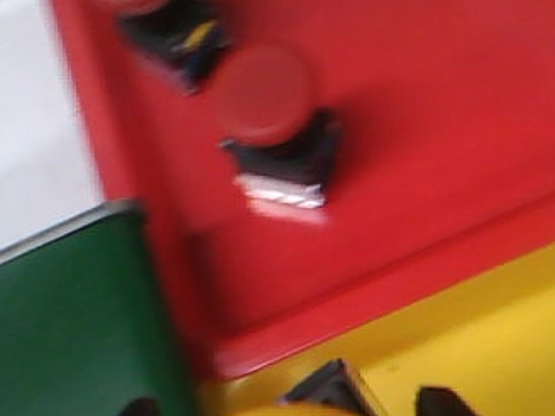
How far away does the spot at pixel <36, 107> sit from the point where this was shot?

38.5 centimetres.

The spot at pixel <16, 332> is how far from the spot at pixel <61, 328>?

1.6 centimetres.

Determine whether the spot at pixel <320, 71> or the spot at pixel <61, 328> is closer to the camera.

The spot at pixel <61, 328>.

Which of these is closer to the viewer: the spot at pixel <16, 332> or the spot at pixel <148, 105>?

The spot at pixel <16, 332>.

If I'm looking through this camera, how far away is the spot at pixel <280, 359>?

29.7 centimetres.

